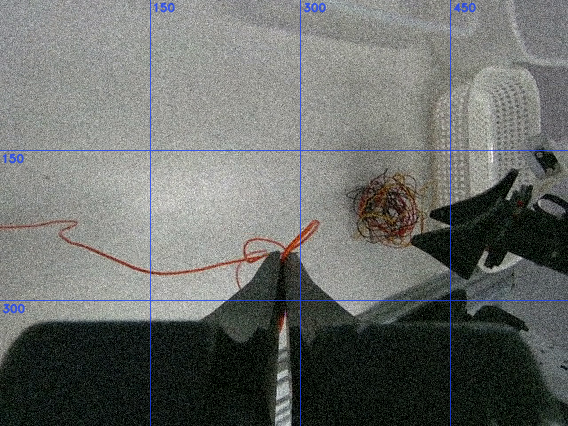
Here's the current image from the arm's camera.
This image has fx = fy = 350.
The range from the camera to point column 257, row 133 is 44.8 cm.
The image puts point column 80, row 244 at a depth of 35.4 cm.
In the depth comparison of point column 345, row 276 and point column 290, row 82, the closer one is point column 290, row 82.
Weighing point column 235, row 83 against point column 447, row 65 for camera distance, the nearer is point column 235, row 83.
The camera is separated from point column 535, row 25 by 66.0 cm.
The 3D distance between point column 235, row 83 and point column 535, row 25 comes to 62.1 cm.
